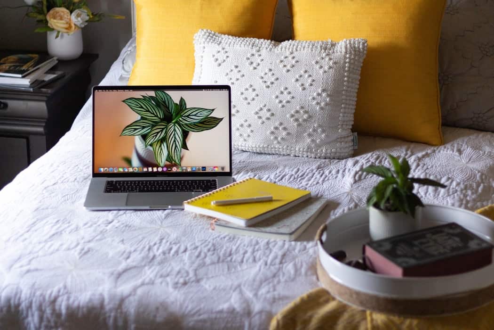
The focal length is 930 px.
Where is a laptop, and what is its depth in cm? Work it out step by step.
Location: (158, 146)
Opposite edges: (91, 169), (229, 119)
Apparent size = sqrt((229 - 91)^2 + (169 - 119)^2) = 147 px
Actual size ≈ 37.9 cm
Distance from the camera = focal length * actual size / apparent size = 930 * 37.9 / 147 = 239.8 cm
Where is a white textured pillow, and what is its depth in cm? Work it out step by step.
Location: (286, 92)
Opposite edges: (195, 58), (353, 116)
Apparent size = sqrt((353 - 195)^2 + (116 - 58)^2) = 168 px
Actual size ≈ 45.6 cm
Distance from the camera = focal length * actual size / apparent size = 930 * 45.6 / 168 = 252.4 cm
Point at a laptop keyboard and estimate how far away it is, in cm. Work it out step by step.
Location: (160, 185)
Opposite edges: (105, 186), (216, 185)
Apparent size = sqrt((216 - 105)^2 + (186 - 185)^2) = 111 px
Actual size ≈ 28.2 cm
Distance from the camera = focal length * actual size / apparent size = 930 * 28.2 / 111 = 236.3 cm
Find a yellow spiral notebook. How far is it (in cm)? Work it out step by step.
Location: (247, 209)
Opposite edges: (184, 207), (309, 195)
Apparent size = sqrt((309 - 184)^2 + (207 - 195)^2) = 126 px
Actual size ≈ 29.9 cm
Distance from the camera = focal length * actual size / apparent size = 930 * 29.9 / 126 = 220.7 cm
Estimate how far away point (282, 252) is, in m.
2.02
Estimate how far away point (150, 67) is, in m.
2.78
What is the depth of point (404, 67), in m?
2.60
